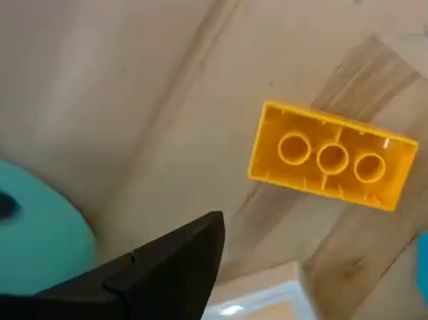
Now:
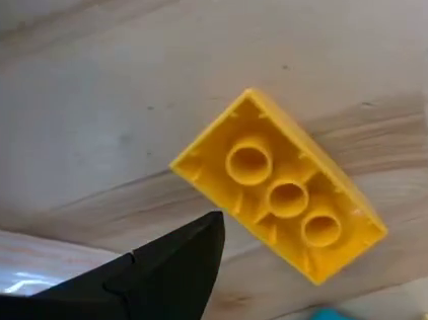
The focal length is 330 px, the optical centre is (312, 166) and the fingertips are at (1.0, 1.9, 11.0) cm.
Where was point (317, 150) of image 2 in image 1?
[331, 115]
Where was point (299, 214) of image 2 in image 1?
[347, 165]
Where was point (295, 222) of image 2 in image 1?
[349, 172]
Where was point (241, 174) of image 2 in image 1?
[294, 158]
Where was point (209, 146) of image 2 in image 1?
[263, 150]
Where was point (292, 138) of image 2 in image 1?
[309, 115]
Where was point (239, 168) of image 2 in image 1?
[290, 155]
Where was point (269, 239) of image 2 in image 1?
[340, 194]
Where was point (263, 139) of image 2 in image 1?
[294, 127]
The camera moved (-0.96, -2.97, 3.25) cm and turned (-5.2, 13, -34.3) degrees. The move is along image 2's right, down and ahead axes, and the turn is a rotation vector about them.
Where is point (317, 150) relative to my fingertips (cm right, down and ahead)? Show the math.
In image 1: (331, 115)
Lens distortion: small
Without the rotation = (331, 115) rotated by (5.2, -13, 34.3) degrees = (295, 83)
Parallax in y = 83 - 150 = -67 px
Pixels from centre = 83 - 166 = -83 px
Depth = (focal length * move down - pixels from centre * move ahead) / parallax = (330 * (-2.97) - (-83) * 3.25) / (-67) = (-980.1 - (-269.75)) / (-67) = -710.35 / (-67) = 10.6 cm
Right of the camera = (x - centre x) * depth / focal length = (317 - 312) * 10.6 / 330 = 0.2 cm
Down from the camera = (y - centre y) * depth / focal length = (150 - 166) * 10.6 / 330 = -0.5 cm
From the fingertips = (right, down, depth) - fingertips = (0.2, -0.5, 10.6) - (1.0, 1.9, 11.0) = (-0.8, -2.4, -0.4) cm
If I closed now, would that point be between the fingertips? no
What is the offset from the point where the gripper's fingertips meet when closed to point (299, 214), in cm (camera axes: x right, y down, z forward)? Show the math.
In image 1: (347, 165)
Lens distortion: small
Without the rotation = (347, 165) rotated by (5.2, -13, 34.3) degrees = (279, 135)
Parallax in y = 135 - 214 = -79 px
Pixels from centre = 135 - 166 = -31 px
Depth = (focal length * move down - pixels from centre * move ahead) / parallax = (330 * (-2.97) - (-31) * 3.25) / (-79) = (-980.1 - (-100.75)) / (-79) = -879.35 / (-79) = 11.1 cm
Right of the camera = (x - centre x) * depth / focal length = (299 - 312) * 11.1 / 330 = -0.4 cm
Down from the camera = (y - centre y) * depth / focal length = (214 - 166) * 11.1 / 330 = 1.6 cm
From the fingertips = (right, down, depth) - fingertips = (-0.4, 1.6, 11.1) - (1.0, 1.9, 11.0) = (-1.4, -0.3, 0.1) cm
If I closed now, would that point be between the fingertips? yes
